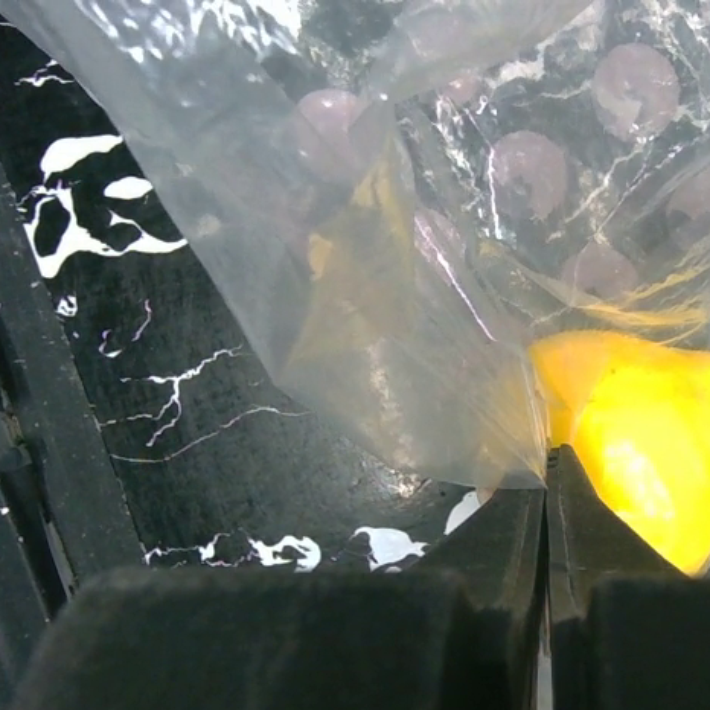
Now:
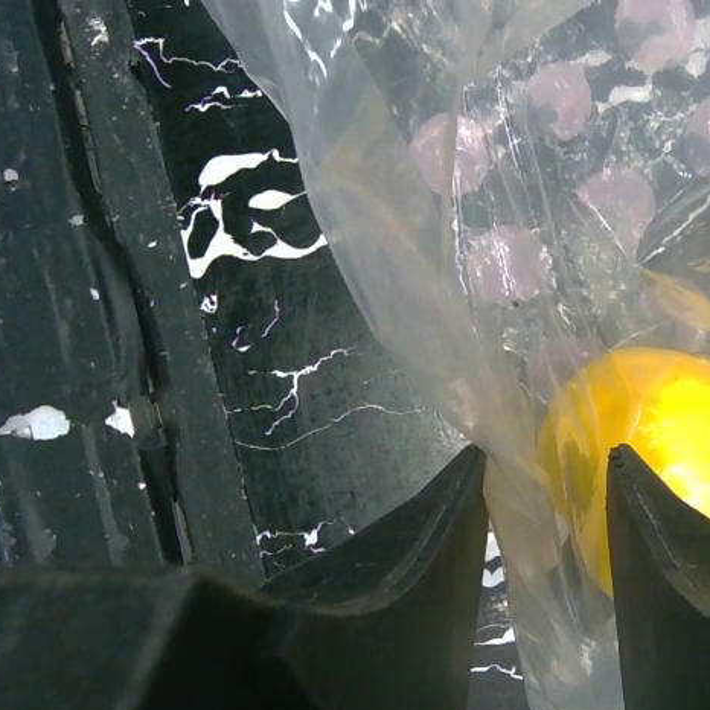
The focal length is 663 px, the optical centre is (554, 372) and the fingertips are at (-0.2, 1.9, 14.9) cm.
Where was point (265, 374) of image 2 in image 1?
[141, 380]
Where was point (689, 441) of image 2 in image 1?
[628, 433]
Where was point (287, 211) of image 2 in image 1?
[151, 200]
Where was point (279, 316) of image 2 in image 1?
[151, 316]
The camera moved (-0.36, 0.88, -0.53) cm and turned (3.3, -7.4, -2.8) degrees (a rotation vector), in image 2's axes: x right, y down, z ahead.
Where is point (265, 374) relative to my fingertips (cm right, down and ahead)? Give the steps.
Same point in image 1: (141, 380)
Lens distortion: small
Corrected for the turn = (141, 380) rotated by (-3.3, 7.4, 2.8) degrees = (250, 400)
Disparity in y = 400 − 374 = 26 px
Pixels from centre = 400 − 372 = 28 px
Depth = (focal length × move down − pixels from centre × move ahead) ÷ disparity = (663 × 0.88 − 28 × (-0.53)) ÷ 26 = (583.44 − (-14.84)) ÷ 26 = 598.28 ÷ 26 = 23.0 cm
Right of the camera = (x − centre x) × depth ÷ focal length = (265 − 554) × 23.0 ÷ 663 = -10.0 cm
Down from the camera = (y − centre y) × depth ÷ focal length = (374 − 372) × 23.0 ÷ 663 = 0.1 cm
Offset = (right, down, depth) − fingertips = (-10.0, 0.1, 23.0) − (-0.2, 1.9, 14.9) = (-9.8, -1.8, 8.1) cm
Between the fingers? no
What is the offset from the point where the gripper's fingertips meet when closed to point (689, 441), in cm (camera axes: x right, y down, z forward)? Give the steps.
Same point in image 1: (628, 433)
Lens distortion: small
Corrected for the turn = (628, 433) rotated by (-3.3, 7.4, 2.8) degrees = (713, 479)
Disparity in y = 479 − 441 = 38 px
Pixels from centre = 479 − 372 = 107 px
Depth = (focal length × move down − pixels from centre × move ahead) ÷ disparity = (663 × 0.88 − 107 × (-0.53)) ÷ 38 = (583.44 − (-56.71)) ÷ 38 = 640.15 ÷ 38 = 16.8 cm
Right of the camera = (x − centre x) × depth ÷ focal length = (689 − 554) × 16.8 ÷ 663 = 3.4 cm
Down from the camera = (y − centre y) × depth ÷ focal length = (441 − 372) × 16.8 ÷ 663 = 1.7 cm
Offset = (right, down, depth) − fingertips = (3.4, 1.7, 16.8) − (-0.2, 1.9, 14.9) = (3.6, -0.2, 1.9) cm
Between the fingers? maybe
